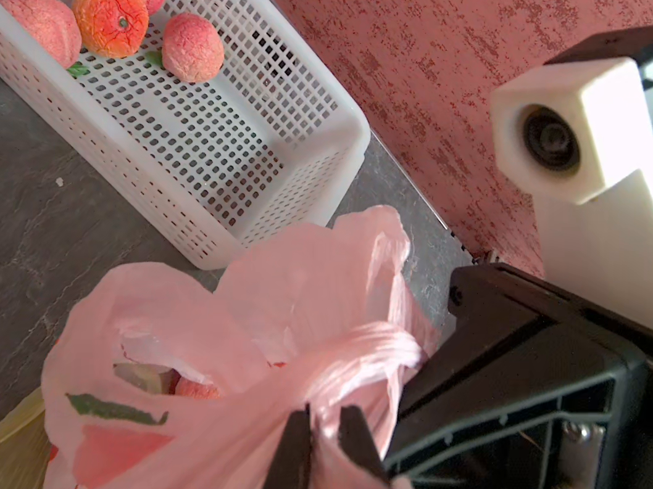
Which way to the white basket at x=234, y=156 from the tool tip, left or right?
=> left
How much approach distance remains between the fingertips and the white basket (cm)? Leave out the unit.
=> 37.0
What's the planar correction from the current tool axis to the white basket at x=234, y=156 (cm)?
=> left: 10.3, down: 8.7
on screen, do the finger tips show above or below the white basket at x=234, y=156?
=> below
